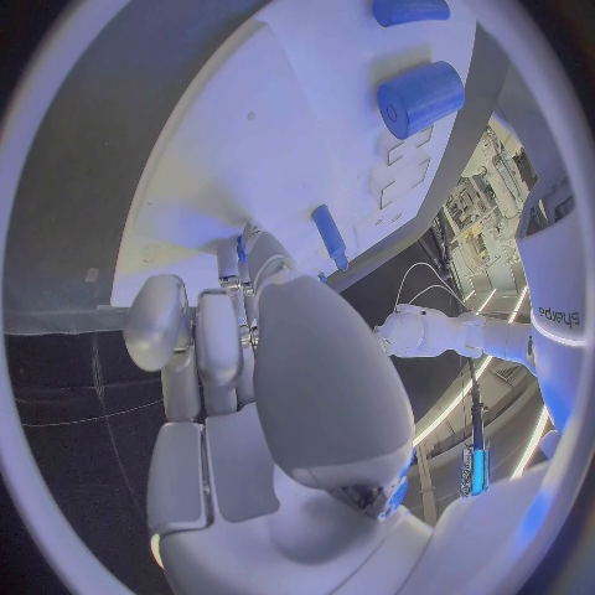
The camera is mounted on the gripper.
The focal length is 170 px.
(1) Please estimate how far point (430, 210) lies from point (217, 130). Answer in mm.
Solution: 511
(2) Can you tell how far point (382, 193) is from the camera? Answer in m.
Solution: 0.146
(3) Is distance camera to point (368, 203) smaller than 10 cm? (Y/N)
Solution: N
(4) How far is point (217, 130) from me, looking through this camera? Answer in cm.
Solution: 6.5
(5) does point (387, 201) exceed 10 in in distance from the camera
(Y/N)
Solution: N
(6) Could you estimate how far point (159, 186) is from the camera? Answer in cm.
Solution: 7.2
